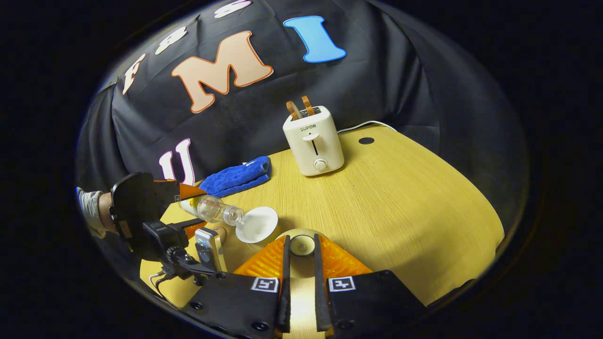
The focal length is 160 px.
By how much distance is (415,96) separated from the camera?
0.455 m

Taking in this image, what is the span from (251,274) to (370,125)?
0.695m

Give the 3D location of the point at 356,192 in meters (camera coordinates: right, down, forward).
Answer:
(0.116, 0.046, 0.305)

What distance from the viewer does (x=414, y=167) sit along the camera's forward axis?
0.298 m

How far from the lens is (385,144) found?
0.430 meters

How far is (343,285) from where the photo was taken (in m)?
0.061

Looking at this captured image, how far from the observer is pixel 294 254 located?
0.394 ft

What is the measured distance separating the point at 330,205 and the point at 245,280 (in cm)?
25.6

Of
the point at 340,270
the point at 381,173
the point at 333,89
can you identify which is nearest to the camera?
the point at 340,270

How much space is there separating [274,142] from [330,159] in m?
0.344

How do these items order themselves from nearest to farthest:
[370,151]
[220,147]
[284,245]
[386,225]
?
[284,245] → [386,225] → [370,151] → [220,147]

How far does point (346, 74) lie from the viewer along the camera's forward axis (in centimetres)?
44.3

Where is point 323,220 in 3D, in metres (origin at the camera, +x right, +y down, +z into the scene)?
(0.040, 0.101, 0.273)

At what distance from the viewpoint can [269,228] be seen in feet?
0.758

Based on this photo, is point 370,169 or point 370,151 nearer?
point 370,169

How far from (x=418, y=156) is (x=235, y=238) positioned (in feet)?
1.720

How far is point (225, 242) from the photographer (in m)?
0.287

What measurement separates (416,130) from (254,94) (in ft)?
2.440

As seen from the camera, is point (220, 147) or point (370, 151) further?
point (220, 147)

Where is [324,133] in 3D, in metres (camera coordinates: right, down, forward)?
(0.051, -0.104, 0.333)

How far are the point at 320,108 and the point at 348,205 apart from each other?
0.334 m

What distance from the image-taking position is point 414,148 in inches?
14.33

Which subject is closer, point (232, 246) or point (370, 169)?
point (232, 246)
